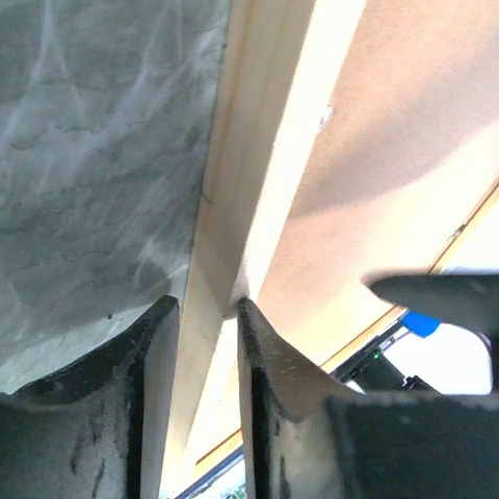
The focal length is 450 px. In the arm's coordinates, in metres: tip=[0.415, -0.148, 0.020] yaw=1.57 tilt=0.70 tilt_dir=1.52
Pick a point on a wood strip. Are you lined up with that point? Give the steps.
Wood strip: at (288, 42)
Where the gripper would land if lowered vertically: (206, 304)
Error right in the image ≈ 0.015 m
Error up in the image ≈ 0.088 m
Image right, in the arm's axes = (cos(yaw), sin(yaw)) = (cos(1.57), sin(1.57)) = (0.001, 1.000)
Image up, in the arm's axes = (-sin(yaw), cos(yaw)) = (-1.000, 0.001)
Move = error right * image right + error up * image up = 0.015 * (0.001, 1.000) + 0.088 * (-1.000, 0.001) = (-0.088, 0.015) m
Target = tip + move = (0.415, -0.148) + (-0.088, 0.015) = (0.327, -0.133) m
Distance to move = sqrt((-0.088)^2 + 0.015^2) = 0.089 m
Lined up (within 0.02 m)? 0.089 >= 0.02, so no
